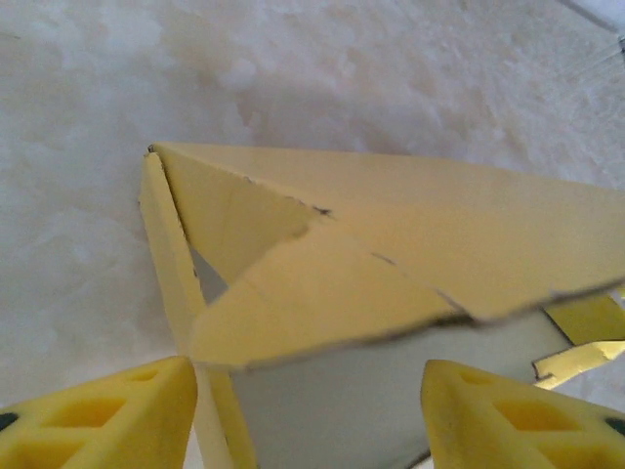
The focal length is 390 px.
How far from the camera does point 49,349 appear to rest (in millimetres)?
142

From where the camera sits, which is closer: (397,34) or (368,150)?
(368,150)

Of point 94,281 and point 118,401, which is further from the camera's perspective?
point 94,281

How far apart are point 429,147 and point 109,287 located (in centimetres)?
22.8

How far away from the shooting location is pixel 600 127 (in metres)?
0.450

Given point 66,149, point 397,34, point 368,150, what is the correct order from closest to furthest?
point 66,149 → point 368,150 → point 397,34

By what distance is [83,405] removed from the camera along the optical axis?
71 mm

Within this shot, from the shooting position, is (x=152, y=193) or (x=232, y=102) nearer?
(x=152, y=193)

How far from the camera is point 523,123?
361 millimetres

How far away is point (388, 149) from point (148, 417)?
22.7 cm

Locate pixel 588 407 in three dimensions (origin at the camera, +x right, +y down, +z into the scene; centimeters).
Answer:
(5.0, 3.0, 6.7)

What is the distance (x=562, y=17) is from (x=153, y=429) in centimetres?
61.3

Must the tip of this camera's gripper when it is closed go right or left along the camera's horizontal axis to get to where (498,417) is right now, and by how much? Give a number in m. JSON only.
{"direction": "right", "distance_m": 0.032}

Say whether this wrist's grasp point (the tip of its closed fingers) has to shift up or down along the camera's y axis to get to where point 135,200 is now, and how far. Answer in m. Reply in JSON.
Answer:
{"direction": "up", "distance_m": 0.051}

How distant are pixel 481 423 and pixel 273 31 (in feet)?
0.771

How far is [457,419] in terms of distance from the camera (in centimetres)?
7.4

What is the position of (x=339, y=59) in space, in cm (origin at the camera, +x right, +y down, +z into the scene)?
(2.2, -11.9, 25.5)

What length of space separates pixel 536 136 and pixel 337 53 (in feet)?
0.760

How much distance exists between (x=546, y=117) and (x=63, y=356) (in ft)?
1.468

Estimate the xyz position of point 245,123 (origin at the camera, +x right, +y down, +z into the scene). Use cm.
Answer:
(-3.3, -6.2, 20.8)

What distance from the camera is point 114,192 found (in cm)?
16.6

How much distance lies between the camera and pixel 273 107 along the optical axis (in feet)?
0.720

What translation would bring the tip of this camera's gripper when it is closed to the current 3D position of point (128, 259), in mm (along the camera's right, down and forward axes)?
(-77, -25, 69)

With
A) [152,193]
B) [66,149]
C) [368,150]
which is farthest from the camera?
[368,150]

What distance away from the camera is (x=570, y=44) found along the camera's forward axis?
463 mm

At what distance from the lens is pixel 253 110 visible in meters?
0.212

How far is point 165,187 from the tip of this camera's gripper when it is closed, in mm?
85
